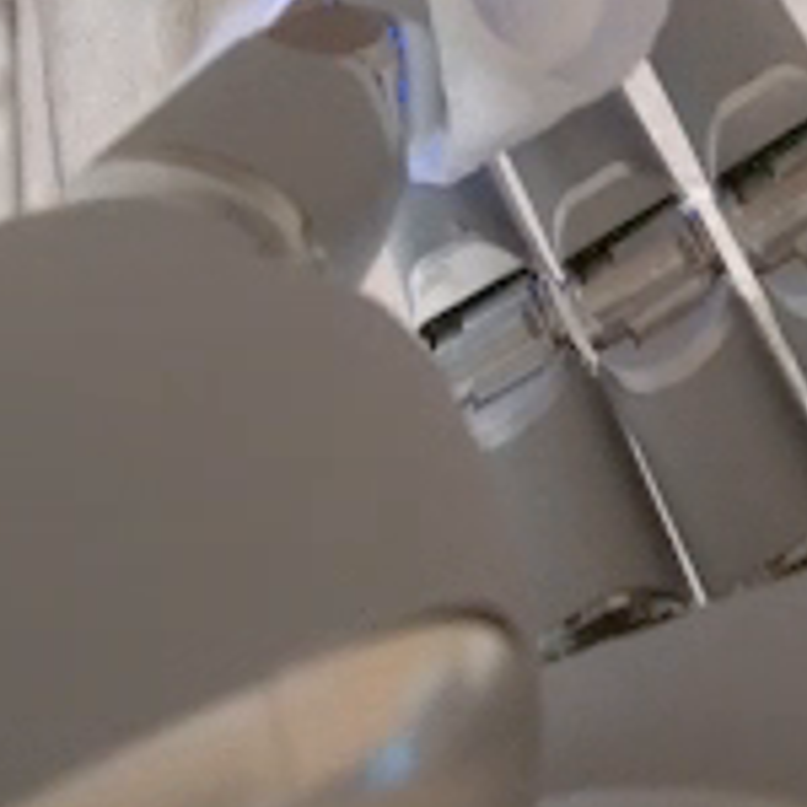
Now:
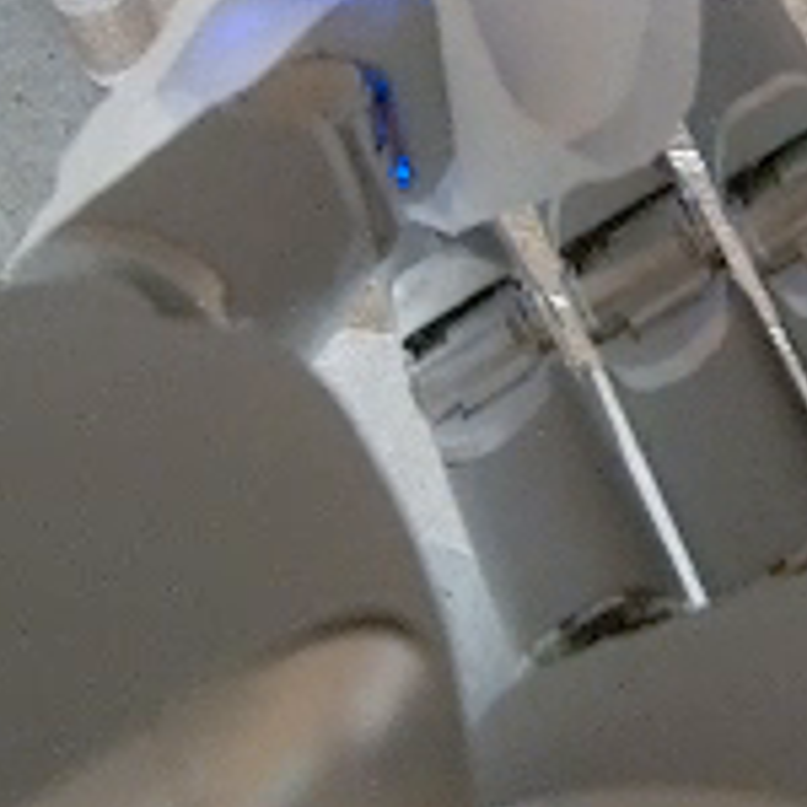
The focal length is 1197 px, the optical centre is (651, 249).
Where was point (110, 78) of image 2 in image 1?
hidden
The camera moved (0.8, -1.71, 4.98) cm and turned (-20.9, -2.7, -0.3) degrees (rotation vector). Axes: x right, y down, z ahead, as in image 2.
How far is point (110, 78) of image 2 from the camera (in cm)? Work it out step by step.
Same point in image 1: hidden, so can't triangulate
Depth ≈ 95.3 cm
